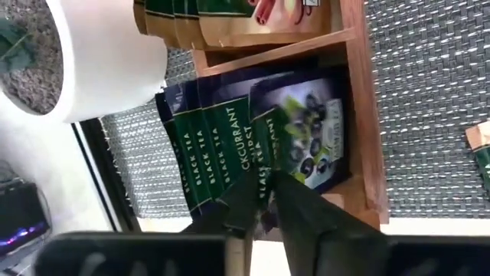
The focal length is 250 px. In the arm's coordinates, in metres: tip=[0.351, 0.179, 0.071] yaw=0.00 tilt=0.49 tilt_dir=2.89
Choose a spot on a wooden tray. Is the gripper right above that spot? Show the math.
Wooden tray: at (365, 115)
Spot straight below the gripper: (305, 151)
Error right in the image: about 0.035 m
Error up in the image: about 0.031 m
Image right, in the arm's axes = (cos(yaw), sin(yaw)) = (cos(0.00), sin(0.00)) = (1.000, 0.000)
Image up, in the arm's axes = (-sin(yaw), cos(yaw)) = (0.000, 1.000)
Move = error right * image right + error up * image up = 0.035 * (1.000, 0.000) + 0.031 * (0.000, 1.000) = (0.035, 0.031) m
Goal = tip + move = (0.351, 0.179) + (0.035, 0.031) = (0.386, 0.210) m
Length of the move = sqrt(0.035^2 + 0.031^2) = 0.047 m
Lined up (within 0.02 m)? 0.047 >= 0.02, so no
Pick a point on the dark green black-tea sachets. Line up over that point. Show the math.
Dark green black-tea sachets: at (230, 142)
Spot straight below the gripper: (305, 151)
Error right in the image: about -0.012 m
Error up in the image: about 0.020 m
Image right, in the arm's axes = (cos(yaw), sin(yaw)) = (cos(0.00), sin(0.00)) = (1.000, 0.000)
Image up, in the arm's axes = (-sin(yaw), cos(yaw)) = (0.000, 1.000)
Move = error right * image right + error up * image up = -0.012 * (1.000, 0.000) + 0.020 * (0.000, 1.000) = (-0.012, 0.020) m
Goal = tip + move = (0.351, 0.179) + (-0.012, 0.020) = (0.339, 0.199) m
Length of the move = sqrt((-0.012)^2 + 0.020^2) = 0.023 m
Already lined up (within 0.02 m)? 0.023 >= 0.02, so no
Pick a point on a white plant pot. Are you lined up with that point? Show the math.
White plant pot: at (99, 62)
Spot straight below the gripper: (305, 151)
Error right in the image: about -0.102 m
Error up in the image: about 0.056 m
Image right, in the arm's axes = (cos(yaw), sin(yaw)) = (cos(0.00), sin(0.00)) = (1.000, 0.000)
Image up, in the arm's axes = (-sin(yaw), cos(yaw)) = (0.000, 1.000)
Move = error right * image right + error up * image up = -0.102 * (1.000, 0.000) + 0.056 * (0.000, 1.000) = (-0.102, 0.056) m
Goal = tip + move = (0.351, 0.179) + (-0.102, 0.056) = (0.249, 0.235) m
Length of the move = sqrt((-0.102)^2 + 0.056^2) = 0.116 m
Lined up (within 0.02 m)? 0.116 >= 0.02, so no
